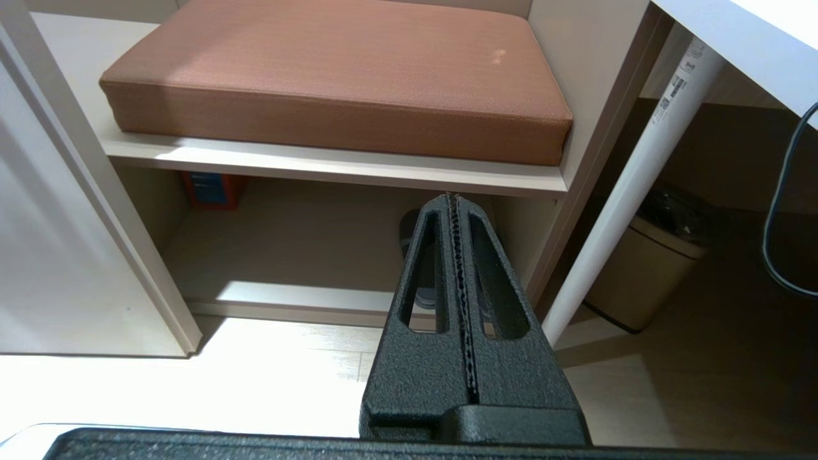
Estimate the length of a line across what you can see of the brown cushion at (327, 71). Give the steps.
True size ≈ 65.1 cm
Edge pixels: (123, 55), (559, 90)
Size in pixels = √((559 - 123)² + (90 - 55)²) = 437 px
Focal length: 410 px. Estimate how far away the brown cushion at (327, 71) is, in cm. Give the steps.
Depth = focal length · true size / size in pixels = 410 · 65.1 / 437 = 61.1 cm
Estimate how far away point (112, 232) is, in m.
0.57
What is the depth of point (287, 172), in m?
0.60
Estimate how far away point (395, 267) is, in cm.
93.3
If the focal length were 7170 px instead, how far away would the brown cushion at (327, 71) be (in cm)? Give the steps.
Depth = focal length · true size / size in pixels = 7170 · 65.1 / 437 = 1068.1 cm
